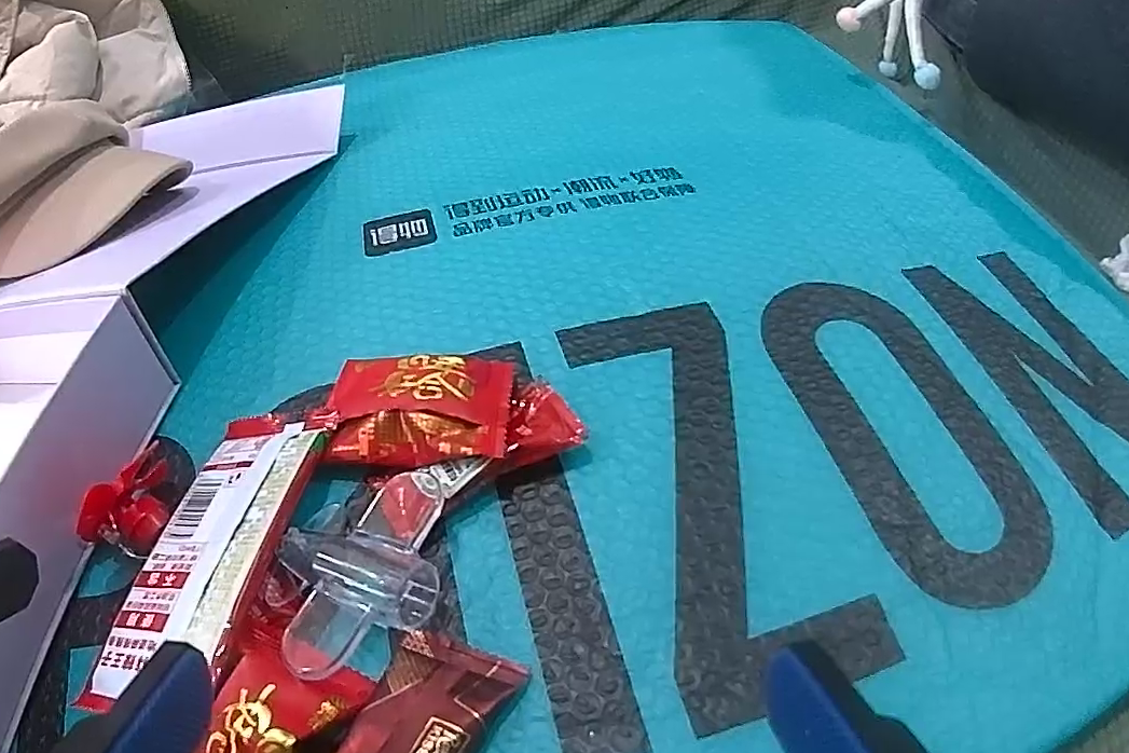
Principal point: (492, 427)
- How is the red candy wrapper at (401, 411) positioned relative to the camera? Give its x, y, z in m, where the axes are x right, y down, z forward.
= -0.031, -0.016, 0.237
